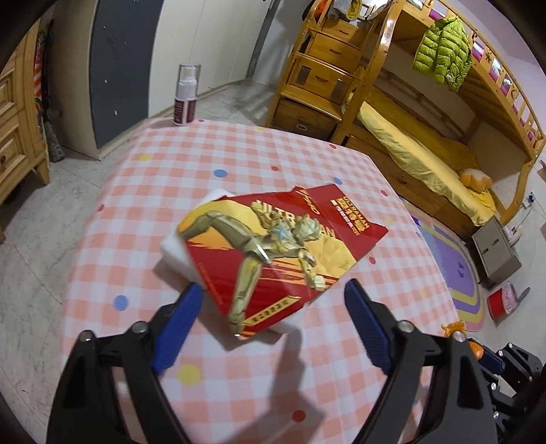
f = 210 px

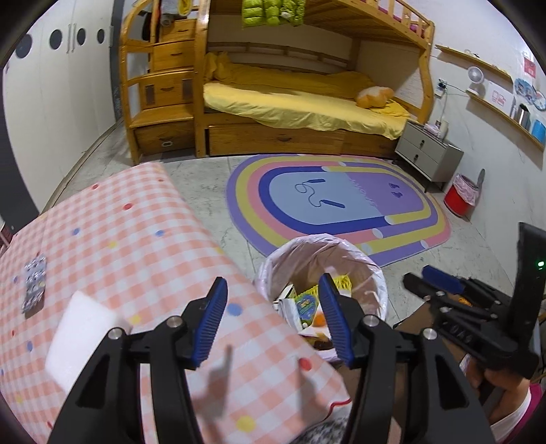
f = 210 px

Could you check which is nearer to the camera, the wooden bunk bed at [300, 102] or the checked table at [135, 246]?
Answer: checked table
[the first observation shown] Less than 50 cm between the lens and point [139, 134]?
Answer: Yes
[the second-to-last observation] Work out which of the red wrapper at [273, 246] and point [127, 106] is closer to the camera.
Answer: red wrapper at [273, 246]
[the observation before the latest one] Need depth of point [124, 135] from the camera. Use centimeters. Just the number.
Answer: 78.9
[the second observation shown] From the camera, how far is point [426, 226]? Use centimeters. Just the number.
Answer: 100.9
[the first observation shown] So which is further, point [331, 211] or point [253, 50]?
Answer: point [253, 50]
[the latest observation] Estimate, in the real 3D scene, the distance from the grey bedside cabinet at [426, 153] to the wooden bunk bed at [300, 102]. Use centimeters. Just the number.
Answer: 100.3
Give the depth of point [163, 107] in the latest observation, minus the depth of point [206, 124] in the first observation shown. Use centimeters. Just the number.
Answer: 84.4
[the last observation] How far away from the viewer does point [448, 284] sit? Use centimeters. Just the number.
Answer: 16.3
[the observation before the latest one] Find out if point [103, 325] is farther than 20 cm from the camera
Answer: No
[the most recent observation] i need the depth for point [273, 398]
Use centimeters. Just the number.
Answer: 12.7
